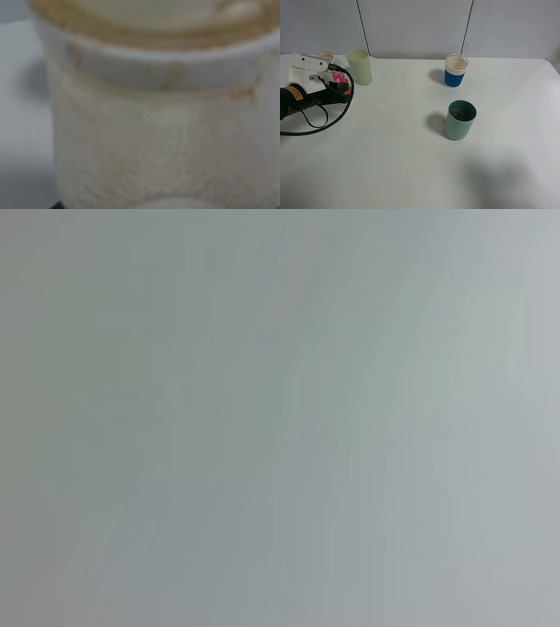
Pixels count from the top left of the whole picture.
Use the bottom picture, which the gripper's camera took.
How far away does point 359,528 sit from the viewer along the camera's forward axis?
1.197ft

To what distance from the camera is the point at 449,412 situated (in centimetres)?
39.4

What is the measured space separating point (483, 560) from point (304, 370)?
0.079 meters

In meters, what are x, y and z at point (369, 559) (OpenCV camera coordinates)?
(0.025, 0.040, 0.360)

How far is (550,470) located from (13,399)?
0.532 ft

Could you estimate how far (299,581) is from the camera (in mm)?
352

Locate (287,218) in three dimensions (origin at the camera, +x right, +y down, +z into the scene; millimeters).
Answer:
(3, -68, 426)

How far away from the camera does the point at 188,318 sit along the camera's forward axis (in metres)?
0.393

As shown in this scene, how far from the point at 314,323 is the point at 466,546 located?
8.7cm

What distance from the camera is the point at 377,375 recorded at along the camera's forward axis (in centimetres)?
39.7

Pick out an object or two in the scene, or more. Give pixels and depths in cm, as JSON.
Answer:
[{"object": "bare table", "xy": [257, 304], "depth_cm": 40.3}]

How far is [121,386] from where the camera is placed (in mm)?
374

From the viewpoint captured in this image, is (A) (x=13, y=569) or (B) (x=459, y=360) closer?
(A) (x=13, y=569)

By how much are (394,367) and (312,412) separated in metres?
0.034

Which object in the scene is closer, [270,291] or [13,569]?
[13,569]

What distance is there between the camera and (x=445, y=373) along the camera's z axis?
40.3 cm

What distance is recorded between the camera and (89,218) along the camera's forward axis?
0.407 metres
